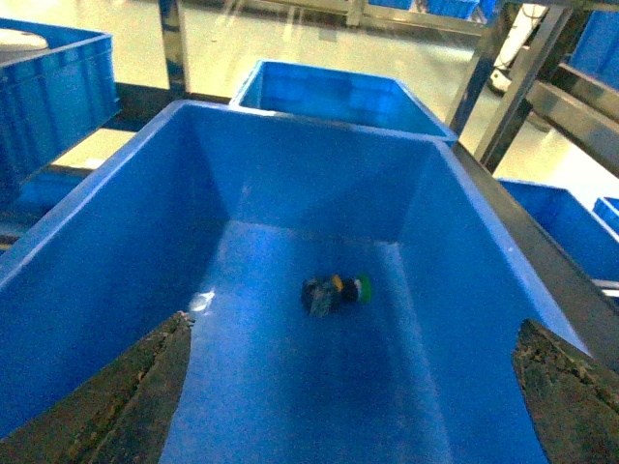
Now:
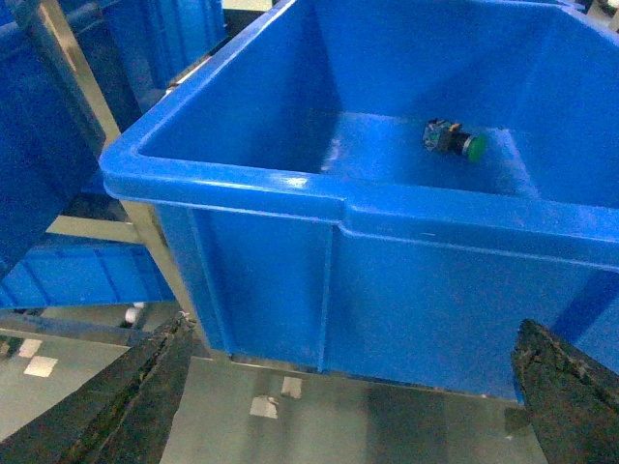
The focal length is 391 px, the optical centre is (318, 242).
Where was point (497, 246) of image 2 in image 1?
out of view
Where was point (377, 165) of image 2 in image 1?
[258, 295]
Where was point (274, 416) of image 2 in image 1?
out of view
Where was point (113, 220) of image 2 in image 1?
out of view
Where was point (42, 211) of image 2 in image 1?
out of view
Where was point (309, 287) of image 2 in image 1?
out of view
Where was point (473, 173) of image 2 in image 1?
[358, 303]
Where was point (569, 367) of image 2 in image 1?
on the gripper
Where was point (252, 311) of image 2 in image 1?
out of view
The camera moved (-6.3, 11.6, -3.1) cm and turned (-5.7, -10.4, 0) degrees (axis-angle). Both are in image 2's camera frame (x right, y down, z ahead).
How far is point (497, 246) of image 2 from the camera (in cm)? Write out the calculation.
Same point in image 1: out of view, so can't triangulate
Depth: about 15.3 cm
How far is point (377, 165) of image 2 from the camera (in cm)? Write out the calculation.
Same point in image 1: (258, 295)
Lens distortion: small
Without the rotation = (258, 295) rotated by (5.7, 10.4, 0) degrees = (330, 255)
Disparity in y = 255 - 165 = 90 px
Pixels from centre = 255 - 242 = 13 px
Depth = (focal length * move down - pixels from centre * move ahead) / disparity = (391 * 11.6 - 13 * (-3.1)) / 90 = (4535.6 - (-40.3)) / 90 = 4575.9 / 90 = 50.8 cm
